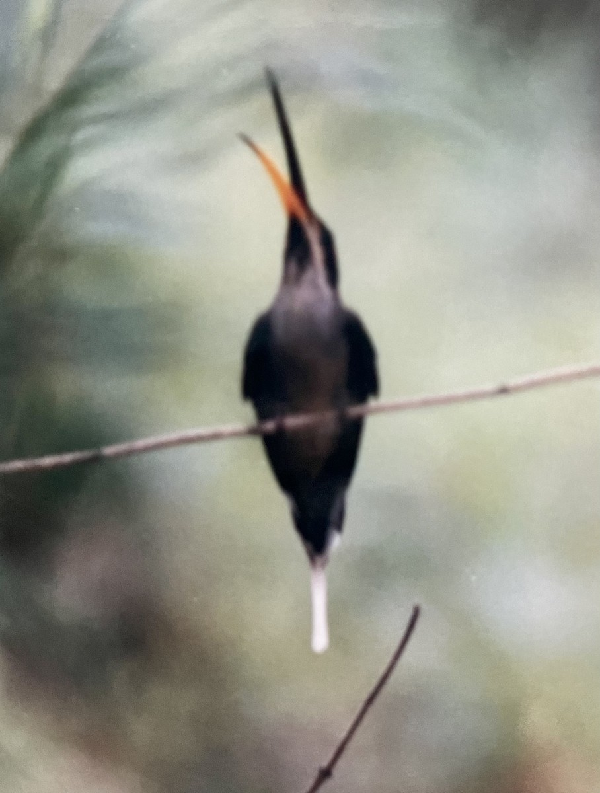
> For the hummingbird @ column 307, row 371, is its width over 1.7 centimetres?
Yes
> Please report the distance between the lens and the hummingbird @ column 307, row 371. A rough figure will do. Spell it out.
Thirty-seven centimetres
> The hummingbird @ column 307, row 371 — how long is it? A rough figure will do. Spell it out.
Fifteen centimetres
